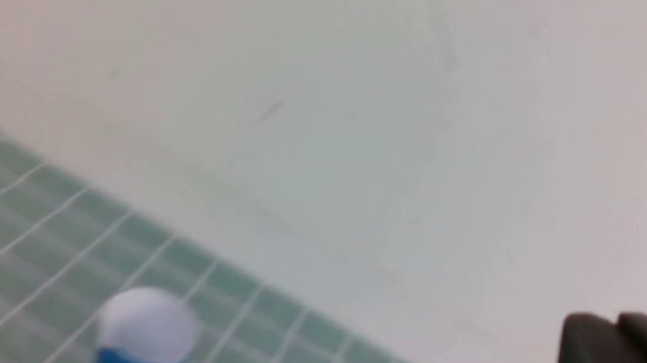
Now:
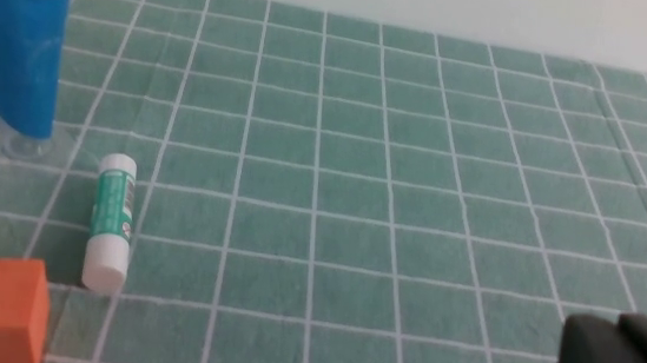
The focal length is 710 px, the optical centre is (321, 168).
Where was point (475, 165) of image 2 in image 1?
out of view
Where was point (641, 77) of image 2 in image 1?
out of view
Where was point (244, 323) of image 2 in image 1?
out of view
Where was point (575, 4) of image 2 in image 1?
out of view
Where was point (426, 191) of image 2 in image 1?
out of view
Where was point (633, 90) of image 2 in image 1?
out of view
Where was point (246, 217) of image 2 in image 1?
out of view
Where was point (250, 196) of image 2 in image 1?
out of view
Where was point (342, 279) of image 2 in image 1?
out of view
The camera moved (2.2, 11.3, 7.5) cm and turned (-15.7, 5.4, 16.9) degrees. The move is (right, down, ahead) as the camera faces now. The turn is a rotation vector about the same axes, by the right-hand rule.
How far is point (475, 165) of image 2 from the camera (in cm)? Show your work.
Same point in image 1: out of view, so can't triangulate
Estimated depth: about 50.4 cm
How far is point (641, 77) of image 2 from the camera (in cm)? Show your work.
Same point in image 1: out of view, so can't triangulate
Estimated depth: about 65.3 cm
